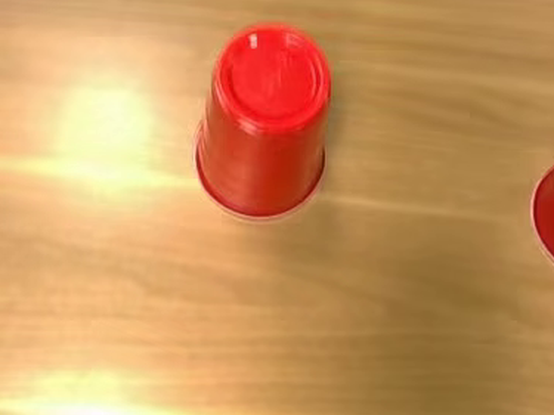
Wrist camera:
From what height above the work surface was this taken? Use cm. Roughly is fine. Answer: 40
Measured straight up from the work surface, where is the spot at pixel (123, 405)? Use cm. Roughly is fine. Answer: 0
